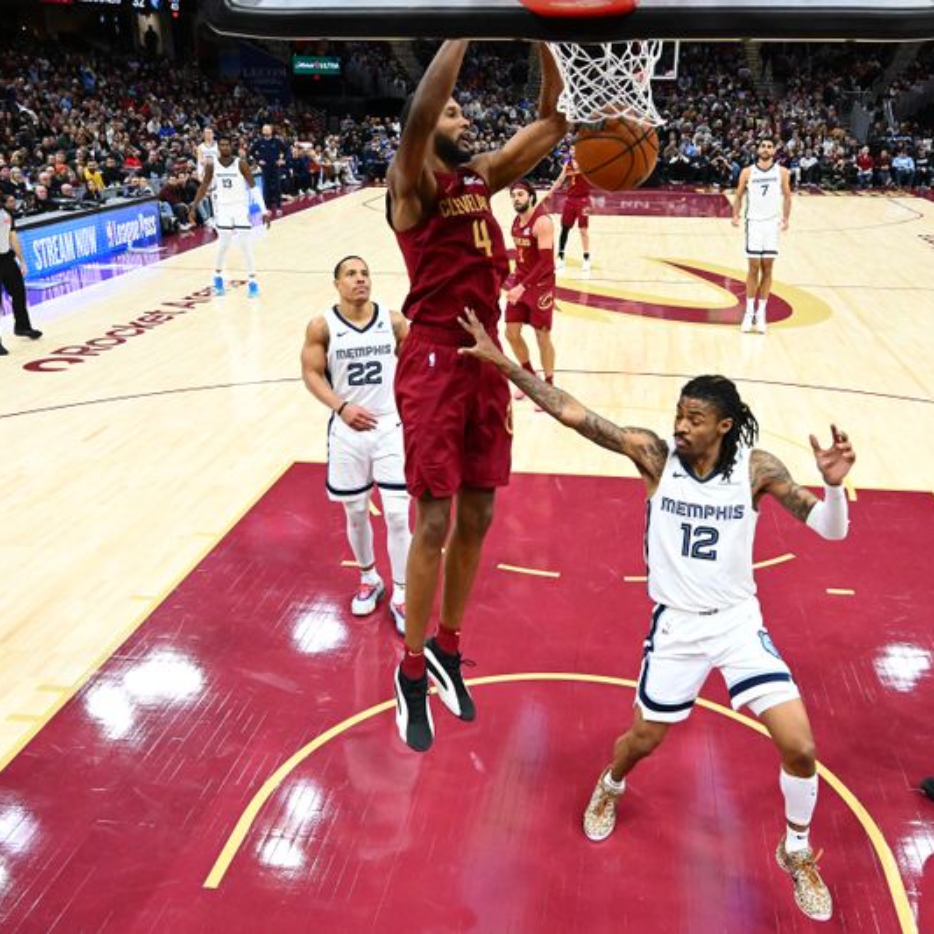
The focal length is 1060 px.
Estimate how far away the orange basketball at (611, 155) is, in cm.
384.2
